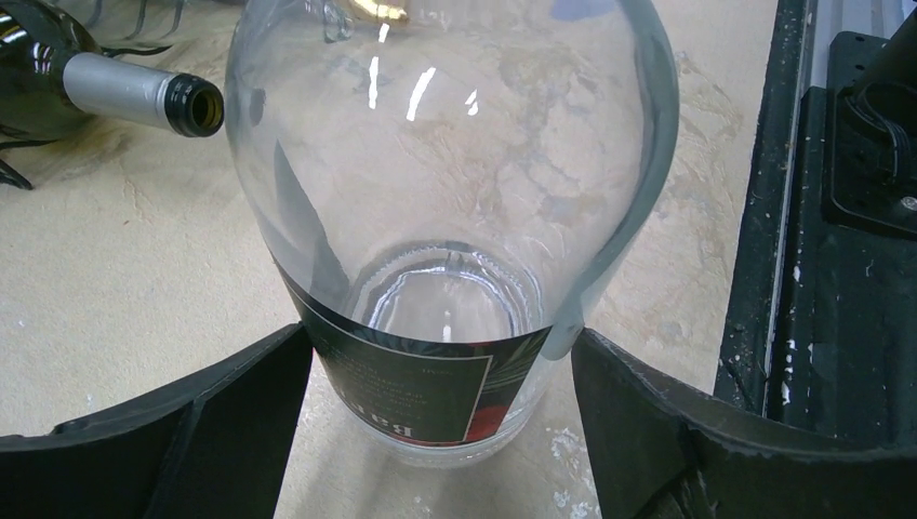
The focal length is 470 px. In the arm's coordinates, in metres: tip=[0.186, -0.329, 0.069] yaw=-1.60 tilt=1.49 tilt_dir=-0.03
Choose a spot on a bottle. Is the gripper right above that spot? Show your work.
Bottle: pixel (65, 85)
Going straight down, the gripper lands at: (448, 405)
Gap right in the picture ≈ -0.186 m
Gap up in the picture ≈ 0.133 m
Picture right, in the arm's axes = (cos(yaw), sin(yaw)) = (cos(-1.60), sin(-1.60)) = (-0.029, -1.000)
Picture up, in the arm's axes = (-sin(yaw), cos(yaw)) = (1.000, -0.029)
Move = gap right * picture right + gap up * picture up = -0.186 * (-0.029, -1.000) + 0.133 * (1.000, -0.029) = (0.138, 0.182) m
Goal = tip + move = (0.186, -0.329) + (0.138, 0.182) = (0.324, -0.147) m
Length of the move = sqrt(0.138^2 + 0.182^2) = 0.228 m
Lined up (within 0.02 m)? 0.228 >= 0.02, so no
